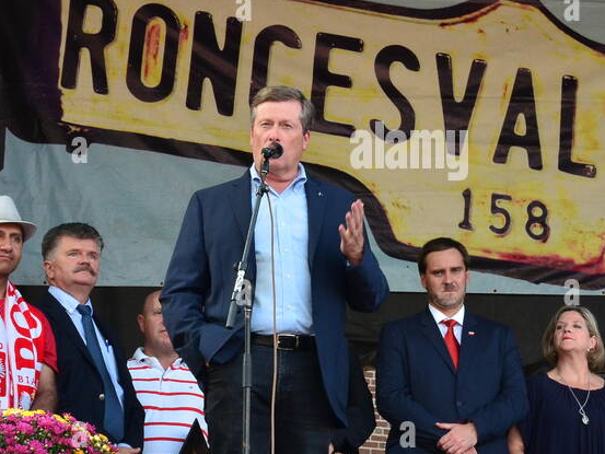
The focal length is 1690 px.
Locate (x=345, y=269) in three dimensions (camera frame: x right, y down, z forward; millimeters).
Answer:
(112, 112, 4433)

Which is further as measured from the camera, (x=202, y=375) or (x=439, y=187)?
(x=439, y=187)

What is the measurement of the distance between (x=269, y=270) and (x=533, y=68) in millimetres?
4413

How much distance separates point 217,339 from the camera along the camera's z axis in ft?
14.1

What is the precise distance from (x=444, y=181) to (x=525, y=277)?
62cm

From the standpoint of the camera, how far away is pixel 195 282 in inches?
178

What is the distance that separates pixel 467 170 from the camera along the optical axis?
8.34 m

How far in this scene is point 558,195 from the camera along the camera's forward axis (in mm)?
8372

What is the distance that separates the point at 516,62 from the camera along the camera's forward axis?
28.0 ft

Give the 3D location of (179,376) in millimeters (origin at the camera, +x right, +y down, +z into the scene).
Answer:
(-433, 531, 6032)

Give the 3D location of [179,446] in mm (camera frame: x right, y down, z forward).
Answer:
(-422, 760, 5886)

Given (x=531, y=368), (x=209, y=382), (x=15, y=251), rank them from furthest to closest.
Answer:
(x=531, y=368), (x=15, y=251), (x=209, y=382)

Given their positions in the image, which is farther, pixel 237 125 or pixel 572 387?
pixel 237 125

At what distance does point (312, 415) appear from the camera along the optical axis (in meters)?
4.33

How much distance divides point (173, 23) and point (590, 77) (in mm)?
2131

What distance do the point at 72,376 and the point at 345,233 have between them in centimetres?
158

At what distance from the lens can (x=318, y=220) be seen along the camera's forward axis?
177 inches

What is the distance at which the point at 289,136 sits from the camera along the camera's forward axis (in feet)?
14.4

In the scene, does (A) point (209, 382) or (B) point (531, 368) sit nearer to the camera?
(A) point (209, 382)

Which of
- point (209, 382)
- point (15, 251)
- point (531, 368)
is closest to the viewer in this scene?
point (209, 382)

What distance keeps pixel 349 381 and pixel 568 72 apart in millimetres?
4361

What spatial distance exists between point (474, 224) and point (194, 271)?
12.9ft

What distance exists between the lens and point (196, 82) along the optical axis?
8.43 metres
